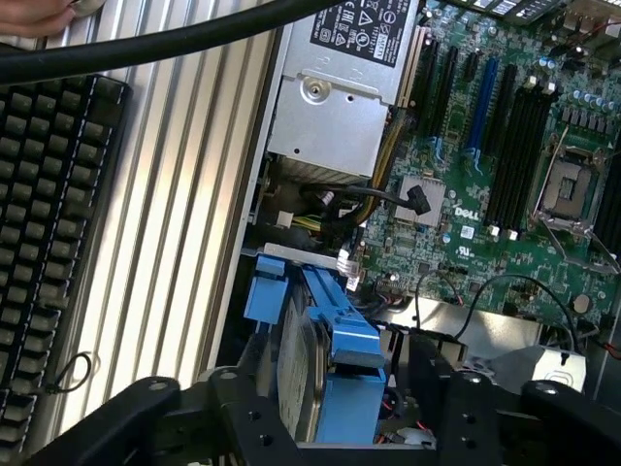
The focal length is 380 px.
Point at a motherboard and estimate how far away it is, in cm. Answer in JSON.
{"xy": [505, 146], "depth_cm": 38.5}
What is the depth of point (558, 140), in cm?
39.2
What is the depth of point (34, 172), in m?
0.32
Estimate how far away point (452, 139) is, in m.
0.38
